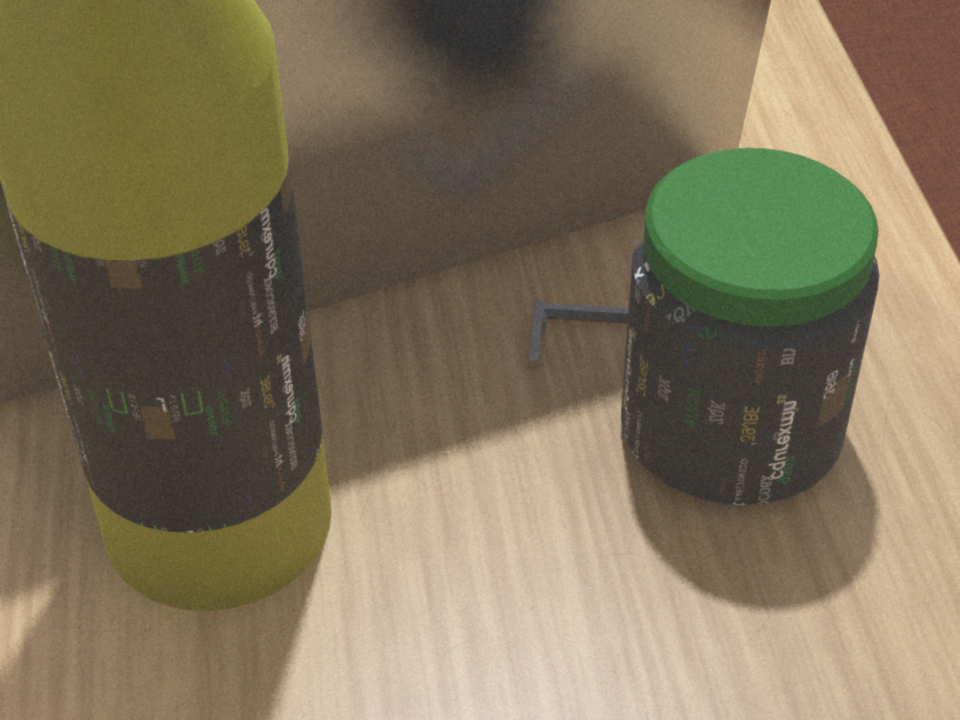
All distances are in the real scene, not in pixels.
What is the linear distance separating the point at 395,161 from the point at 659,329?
0.408ft

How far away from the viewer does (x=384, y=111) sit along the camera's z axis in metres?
0.548

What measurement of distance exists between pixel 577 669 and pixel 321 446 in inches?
4.20

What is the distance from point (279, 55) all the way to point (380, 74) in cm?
3.9

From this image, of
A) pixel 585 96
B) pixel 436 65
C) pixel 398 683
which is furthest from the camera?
pixel 585 96

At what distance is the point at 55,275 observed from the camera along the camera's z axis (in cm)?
42.2

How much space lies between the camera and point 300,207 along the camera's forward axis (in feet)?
1.857

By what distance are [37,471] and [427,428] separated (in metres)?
0.136

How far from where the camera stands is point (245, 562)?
503mm

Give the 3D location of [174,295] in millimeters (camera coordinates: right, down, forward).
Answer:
(-79, -17, 420)

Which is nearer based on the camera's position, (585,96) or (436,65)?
(436,65)

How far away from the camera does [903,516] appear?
1.771 feet

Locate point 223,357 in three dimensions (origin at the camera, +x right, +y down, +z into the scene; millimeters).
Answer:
(-70, -1, 442)

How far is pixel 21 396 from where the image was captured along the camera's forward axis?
1.904 ft

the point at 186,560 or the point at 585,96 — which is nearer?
the point at 186,560

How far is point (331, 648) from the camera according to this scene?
0.506m

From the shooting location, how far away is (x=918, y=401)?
1.892 feet

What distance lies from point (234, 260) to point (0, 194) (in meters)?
0.123

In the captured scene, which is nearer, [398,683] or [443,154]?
[398,683]

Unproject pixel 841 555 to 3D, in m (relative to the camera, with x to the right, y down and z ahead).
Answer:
(0.118, 0.064, 0.529)

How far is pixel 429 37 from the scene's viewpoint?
1.742 ft

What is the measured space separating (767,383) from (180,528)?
0.184m

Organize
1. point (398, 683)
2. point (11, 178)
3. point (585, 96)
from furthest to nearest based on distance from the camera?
point (585, 96) → point (398, 683) → point (11, 178)
